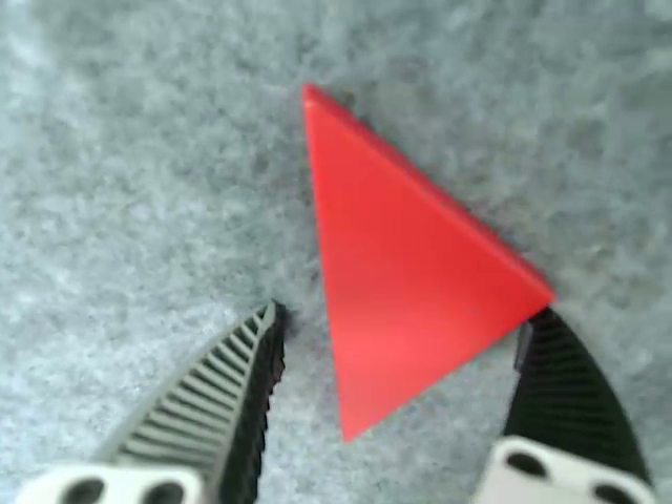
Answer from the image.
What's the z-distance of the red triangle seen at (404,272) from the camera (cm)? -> Roughly 11.0 cm from the viewpoint.
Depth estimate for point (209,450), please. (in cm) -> 7.9 cm, roughly.
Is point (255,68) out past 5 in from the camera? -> no
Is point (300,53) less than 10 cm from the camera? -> yes
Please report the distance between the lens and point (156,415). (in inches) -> Looks like 3.4 in.
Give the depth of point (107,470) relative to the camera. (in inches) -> Approximately 2.8 in.
